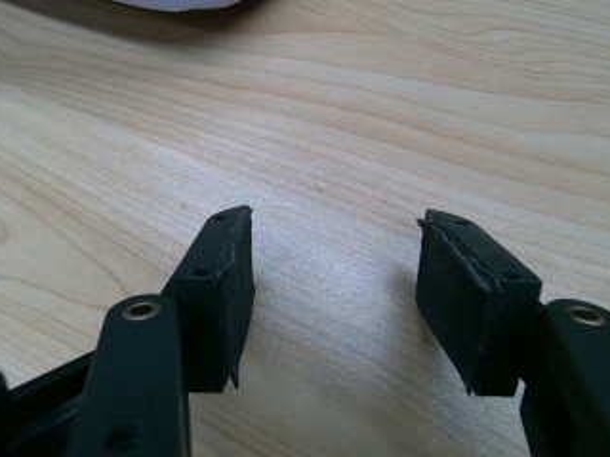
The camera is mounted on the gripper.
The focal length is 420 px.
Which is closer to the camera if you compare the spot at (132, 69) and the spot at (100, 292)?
the spot at (100, 292)
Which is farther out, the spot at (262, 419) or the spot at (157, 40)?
the spot at (157, 40)
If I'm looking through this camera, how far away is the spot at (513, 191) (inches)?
4.9 in
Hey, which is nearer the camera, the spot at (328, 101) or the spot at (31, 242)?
the spot at (31, 242)
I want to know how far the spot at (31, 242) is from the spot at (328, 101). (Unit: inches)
4.0 in
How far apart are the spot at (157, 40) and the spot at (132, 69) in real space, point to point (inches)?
0.7 in
